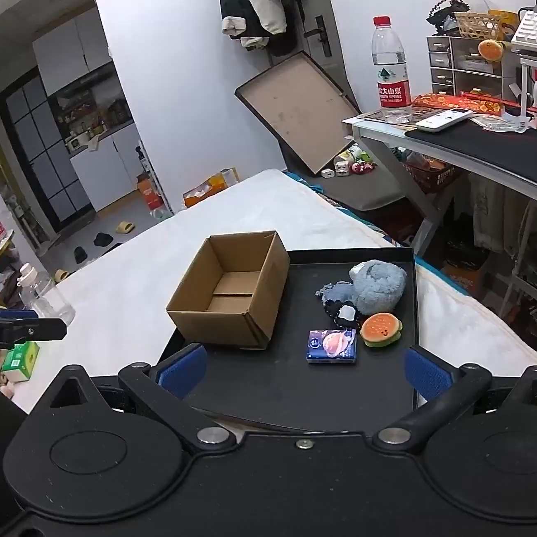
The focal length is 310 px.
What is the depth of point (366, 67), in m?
1.00
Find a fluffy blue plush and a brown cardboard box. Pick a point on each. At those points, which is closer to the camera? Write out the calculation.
Fluffy blue plush: pixel (378, 282), depth ≈ 45.4 cm
Brown cardboard box: pixel (226, 299), depth ≈ 58.2 cm
Depths: 45.4 < 58.2
Closer to the camera: fluffy blue plush
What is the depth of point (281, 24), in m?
1.13
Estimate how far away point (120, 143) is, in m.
2.34
